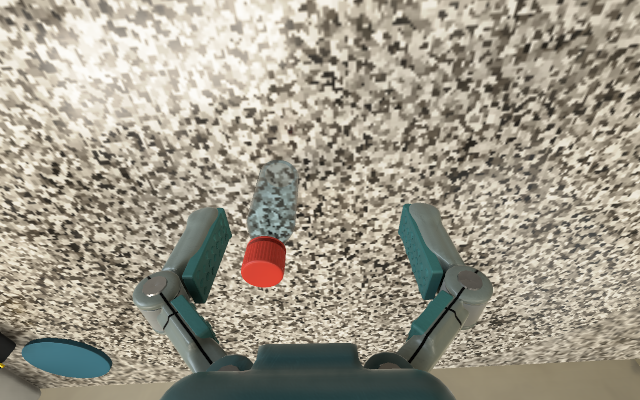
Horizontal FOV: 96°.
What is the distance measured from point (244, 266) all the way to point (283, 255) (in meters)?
0.021

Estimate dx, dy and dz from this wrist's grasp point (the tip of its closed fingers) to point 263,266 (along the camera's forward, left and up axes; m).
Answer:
(0.024, 0.026, -0.025)

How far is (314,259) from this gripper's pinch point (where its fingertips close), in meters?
0.170

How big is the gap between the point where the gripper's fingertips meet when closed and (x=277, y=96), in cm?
10.4

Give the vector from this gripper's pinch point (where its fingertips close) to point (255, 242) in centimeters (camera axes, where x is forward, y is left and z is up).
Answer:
(3.3, 3.1, -1.5)

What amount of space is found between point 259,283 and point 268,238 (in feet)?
0.078

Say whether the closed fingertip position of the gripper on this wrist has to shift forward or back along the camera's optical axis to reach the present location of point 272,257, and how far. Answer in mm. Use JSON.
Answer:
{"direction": "forward", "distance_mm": 26}

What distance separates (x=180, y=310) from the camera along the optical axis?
80 millimetres

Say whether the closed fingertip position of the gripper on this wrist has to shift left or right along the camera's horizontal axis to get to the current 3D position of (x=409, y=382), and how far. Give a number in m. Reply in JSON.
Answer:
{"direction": "right", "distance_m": 0.019}

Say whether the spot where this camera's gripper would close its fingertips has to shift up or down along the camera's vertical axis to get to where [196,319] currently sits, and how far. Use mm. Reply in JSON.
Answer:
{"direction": "down", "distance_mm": 24}

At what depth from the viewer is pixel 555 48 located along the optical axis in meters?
0.173

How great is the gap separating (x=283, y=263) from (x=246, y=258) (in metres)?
0.019

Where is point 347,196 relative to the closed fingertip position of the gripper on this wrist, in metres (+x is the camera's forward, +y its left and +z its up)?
(0.117, -0.025, 0.010)

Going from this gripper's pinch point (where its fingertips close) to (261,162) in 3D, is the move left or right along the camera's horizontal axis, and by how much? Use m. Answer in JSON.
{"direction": "left", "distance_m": 0.041}

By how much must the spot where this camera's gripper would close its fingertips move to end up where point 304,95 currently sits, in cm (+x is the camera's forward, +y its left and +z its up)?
(6.7, 0.8, 7.5)

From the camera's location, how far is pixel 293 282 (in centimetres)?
30.4

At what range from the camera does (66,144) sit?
205 millimetres

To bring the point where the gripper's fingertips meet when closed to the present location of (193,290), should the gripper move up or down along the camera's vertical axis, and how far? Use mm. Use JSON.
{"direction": "down", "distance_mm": 21}

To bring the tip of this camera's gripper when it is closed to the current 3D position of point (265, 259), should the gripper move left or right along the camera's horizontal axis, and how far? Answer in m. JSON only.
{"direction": "left", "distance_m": 0.024}

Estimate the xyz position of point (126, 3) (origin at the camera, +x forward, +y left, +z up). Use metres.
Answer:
(0.156, 0.104, 0.106)
